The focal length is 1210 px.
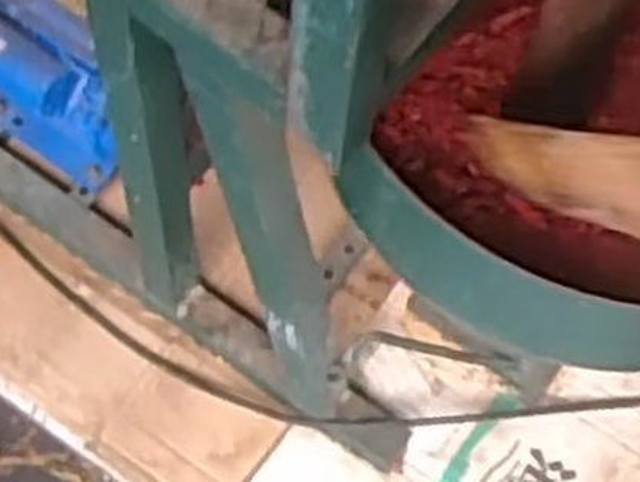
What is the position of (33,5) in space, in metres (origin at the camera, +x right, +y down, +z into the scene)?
(-0.245, -0.200, 1.044)

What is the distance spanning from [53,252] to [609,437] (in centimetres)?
56.3

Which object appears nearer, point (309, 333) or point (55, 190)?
point (309, 333)

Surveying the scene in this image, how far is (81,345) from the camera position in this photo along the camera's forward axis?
115.2 cm

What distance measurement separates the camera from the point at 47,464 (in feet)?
3.692

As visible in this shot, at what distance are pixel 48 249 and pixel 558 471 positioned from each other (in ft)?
1.749

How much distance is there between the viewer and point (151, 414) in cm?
112.8

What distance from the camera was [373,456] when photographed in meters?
1.108

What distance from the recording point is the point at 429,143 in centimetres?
91.9

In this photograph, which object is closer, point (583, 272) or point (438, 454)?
point (583, 272)

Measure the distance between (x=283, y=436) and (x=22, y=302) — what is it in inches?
11.37

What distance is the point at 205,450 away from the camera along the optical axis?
1112mm

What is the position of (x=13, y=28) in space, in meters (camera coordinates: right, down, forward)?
(-0.264, -0.182, 1.050)

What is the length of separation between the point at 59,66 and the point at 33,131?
187 mm

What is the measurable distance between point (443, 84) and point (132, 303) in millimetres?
406

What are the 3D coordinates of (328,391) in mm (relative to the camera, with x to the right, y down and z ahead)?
(8, 140, 1121)

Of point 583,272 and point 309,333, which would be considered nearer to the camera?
point 583,272

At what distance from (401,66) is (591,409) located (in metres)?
0.524

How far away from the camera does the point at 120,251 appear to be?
3.883ft

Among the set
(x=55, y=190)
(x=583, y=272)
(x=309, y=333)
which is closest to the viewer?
(x=583, y=272)

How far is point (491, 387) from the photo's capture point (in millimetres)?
1147

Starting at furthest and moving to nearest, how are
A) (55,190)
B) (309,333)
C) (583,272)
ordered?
(55,190)
(309,333)
(583,272)

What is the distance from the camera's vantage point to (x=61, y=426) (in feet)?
3.723
